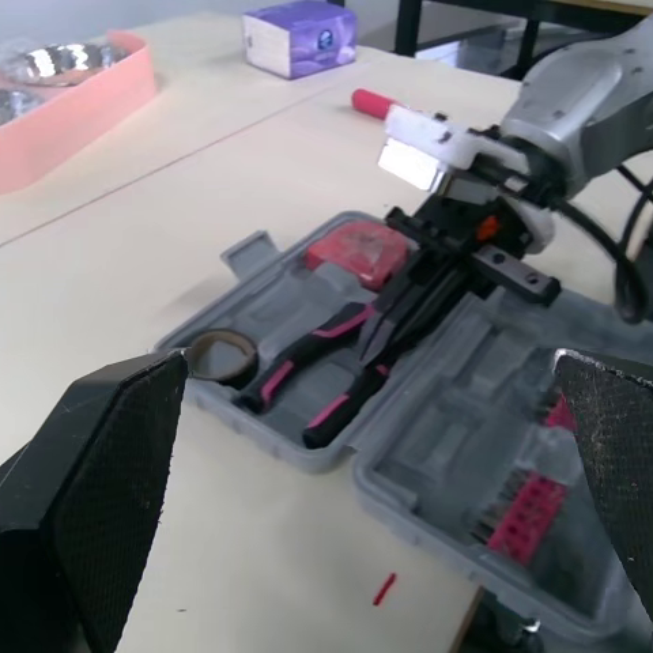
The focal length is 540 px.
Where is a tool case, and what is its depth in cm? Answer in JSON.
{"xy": [438, 441], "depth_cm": 27.0}
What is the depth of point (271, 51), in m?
0.66
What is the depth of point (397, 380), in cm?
29.3
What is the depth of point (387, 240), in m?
0.38
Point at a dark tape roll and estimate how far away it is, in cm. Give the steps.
Location: (236, 377)
Edge pixels: (188, 348), (257, 365)
Span in the image = √((257 - 188)² + (365 - 348)²) = 71 px
Physical span ≈ 4.2 cm
Depth = focal length · physical span / span in the image = 540 · 4.2 / 71 = 31.9 cm
